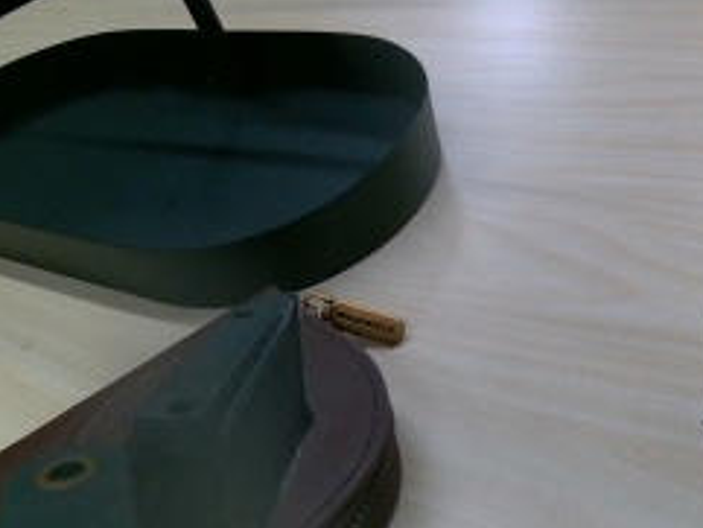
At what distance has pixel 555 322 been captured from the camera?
0.191m

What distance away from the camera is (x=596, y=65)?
293mm

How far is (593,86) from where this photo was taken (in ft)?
0.918

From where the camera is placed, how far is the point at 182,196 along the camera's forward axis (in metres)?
0.303

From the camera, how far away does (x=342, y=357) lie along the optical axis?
0.566 feet

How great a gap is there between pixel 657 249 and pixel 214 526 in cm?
17.7

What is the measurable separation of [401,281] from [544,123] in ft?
0.342

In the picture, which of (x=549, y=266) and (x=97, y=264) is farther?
(x=97, y=264)

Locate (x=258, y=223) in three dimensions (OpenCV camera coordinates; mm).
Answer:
(-37, -16, 271)

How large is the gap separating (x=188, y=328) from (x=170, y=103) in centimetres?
18.6

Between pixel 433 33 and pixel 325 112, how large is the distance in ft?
0.303

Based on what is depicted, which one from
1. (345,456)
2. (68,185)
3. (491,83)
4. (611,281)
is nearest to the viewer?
(345,456)

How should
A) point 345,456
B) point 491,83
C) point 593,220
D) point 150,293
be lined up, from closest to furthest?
1. point 345,456
2. point 593,220
3. point 150,293
4. point 491,83

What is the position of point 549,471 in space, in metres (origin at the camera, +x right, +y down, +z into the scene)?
(0.052, 0.054, 0.157)

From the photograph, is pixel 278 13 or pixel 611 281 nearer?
pixel 611 281

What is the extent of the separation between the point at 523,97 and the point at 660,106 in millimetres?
62

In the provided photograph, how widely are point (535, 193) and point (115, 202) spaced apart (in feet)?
0.643

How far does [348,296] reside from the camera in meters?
0.228

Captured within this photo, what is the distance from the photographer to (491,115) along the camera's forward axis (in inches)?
11.26

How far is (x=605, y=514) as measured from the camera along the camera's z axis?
0.145m

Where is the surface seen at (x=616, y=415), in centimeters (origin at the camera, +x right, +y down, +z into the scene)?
(7.2, 4.1, 16.2)

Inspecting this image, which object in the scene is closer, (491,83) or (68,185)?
(491,83)

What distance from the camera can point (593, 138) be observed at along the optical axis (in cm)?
25.3
